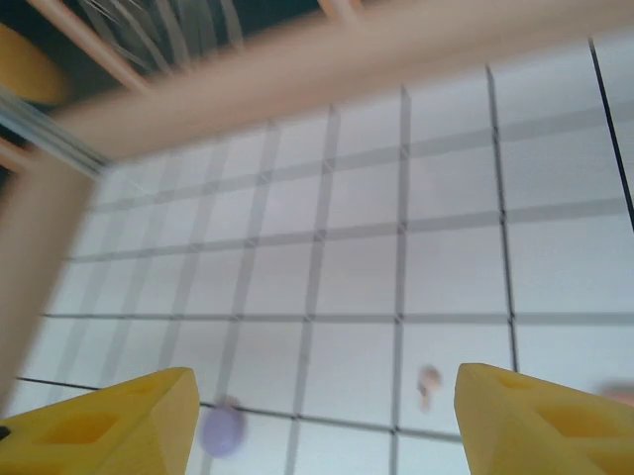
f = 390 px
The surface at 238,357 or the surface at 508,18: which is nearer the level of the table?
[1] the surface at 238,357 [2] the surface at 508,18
1
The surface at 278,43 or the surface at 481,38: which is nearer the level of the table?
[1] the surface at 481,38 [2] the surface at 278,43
1
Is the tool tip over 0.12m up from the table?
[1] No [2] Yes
2
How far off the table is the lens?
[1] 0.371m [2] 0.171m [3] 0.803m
1
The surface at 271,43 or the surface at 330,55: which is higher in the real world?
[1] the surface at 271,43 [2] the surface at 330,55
1
